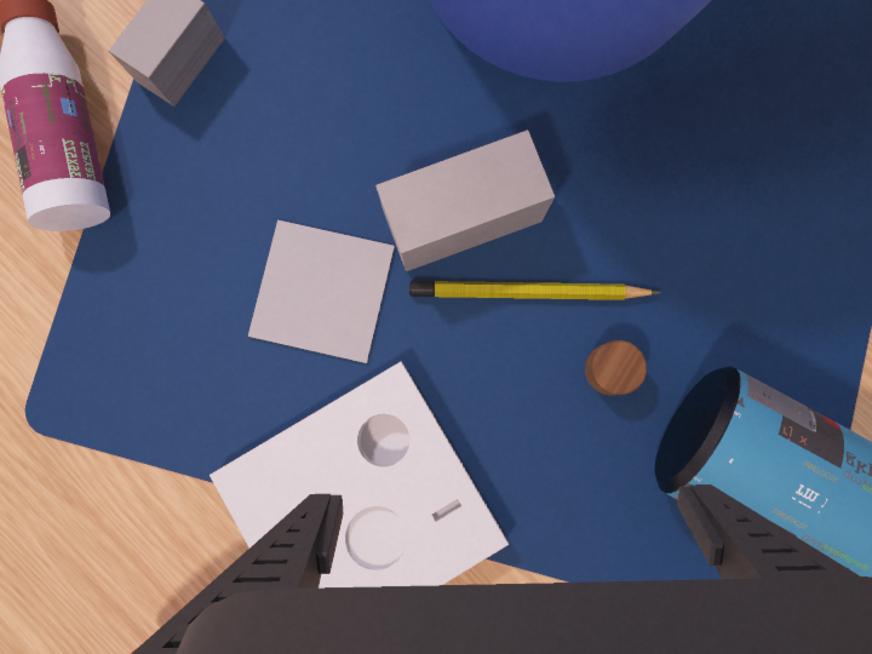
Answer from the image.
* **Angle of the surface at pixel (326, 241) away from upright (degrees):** 90 deg
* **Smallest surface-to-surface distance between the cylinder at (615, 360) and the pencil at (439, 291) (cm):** 2.5 cm
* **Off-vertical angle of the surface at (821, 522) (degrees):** 66 deg
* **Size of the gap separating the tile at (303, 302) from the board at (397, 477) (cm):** 1.1 cm
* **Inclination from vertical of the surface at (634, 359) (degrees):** 90 deg
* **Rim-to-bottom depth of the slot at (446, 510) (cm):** 0.5 cm
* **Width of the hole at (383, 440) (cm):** 2.9 cm
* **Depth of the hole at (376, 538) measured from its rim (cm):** 0.4 cm
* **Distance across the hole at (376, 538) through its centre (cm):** 3.4 cm
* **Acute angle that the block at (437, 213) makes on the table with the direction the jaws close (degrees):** 19 deg
